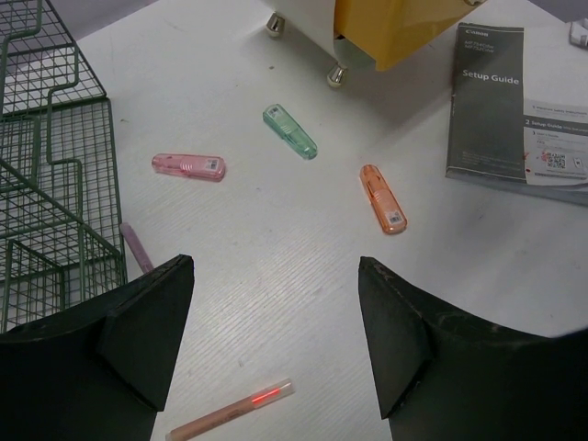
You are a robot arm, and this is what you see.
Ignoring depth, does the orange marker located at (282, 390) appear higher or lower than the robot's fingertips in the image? The orange marker located at (282, 390) is lower in the image.
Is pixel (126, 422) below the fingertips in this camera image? Yes.
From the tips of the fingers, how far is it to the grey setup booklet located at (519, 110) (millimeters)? I estimate 446 mm.
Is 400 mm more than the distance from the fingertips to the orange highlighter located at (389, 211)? yes
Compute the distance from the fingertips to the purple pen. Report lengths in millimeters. About 282 mm straight-line.
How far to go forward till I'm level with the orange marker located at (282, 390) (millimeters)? It's 9 mm.
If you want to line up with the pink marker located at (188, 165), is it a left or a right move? Left, no doubt.
